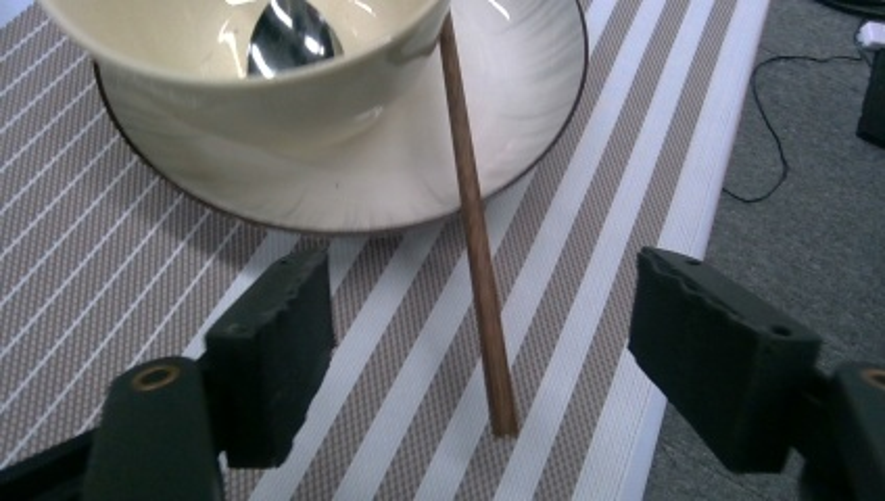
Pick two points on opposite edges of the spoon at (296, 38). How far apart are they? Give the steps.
Real size ≈ 2.8 cm
Edge pixels: (251, 38), (335, 38)
Apparent size = 335 - 251 = 84 px
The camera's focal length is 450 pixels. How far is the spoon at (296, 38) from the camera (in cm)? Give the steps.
Depth = focal length × real size / apparent size = 450 × 2.8 / 84 = 15.0 cm
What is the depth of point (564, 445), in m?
0.150
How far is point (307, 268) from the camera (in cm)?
8.6
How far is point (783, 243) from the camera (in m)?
0.944
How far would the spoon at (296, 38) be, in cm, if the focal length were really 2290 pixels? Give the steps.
Depth = focal length × real size / apparent size = 2290 × 2.8 / 84 = 76.3 cm
